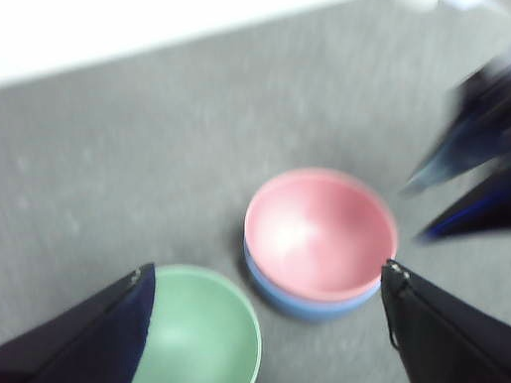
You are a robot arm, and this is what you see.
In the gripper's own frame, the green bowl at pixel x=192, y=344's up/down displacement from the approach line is 22.4 cm down.
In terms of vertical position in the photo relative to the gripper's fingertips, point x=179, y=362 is further down.
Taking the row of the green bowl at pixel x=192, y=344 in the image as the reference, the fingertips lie above it.
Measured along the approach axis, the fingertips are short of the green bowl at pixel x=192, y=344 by 23.9 cm.
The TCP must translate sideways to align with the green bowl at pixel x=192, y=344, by 7.4 cm to the left.
